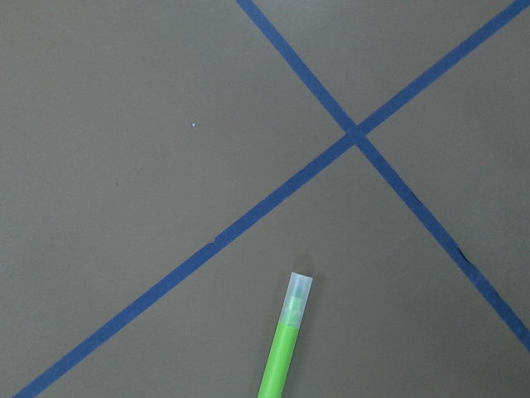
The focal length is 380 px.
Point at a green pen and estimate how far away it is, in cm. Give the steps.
Position in the image: (275, 375)
Endpoints: (275, 335), (295, 340)
Size in pixels = sqrt((295 - 275)^2 + (340 - 335)^2) = 21 px
Physical size: about 1.4 cm
Distance = focal length * physical size / size in pixels = 380 * 1.4 / 21 = 25.3 cm
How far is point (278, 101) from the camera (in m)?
0.29
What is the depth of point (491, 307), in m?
0.28
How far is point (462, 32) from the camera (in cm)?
30.1
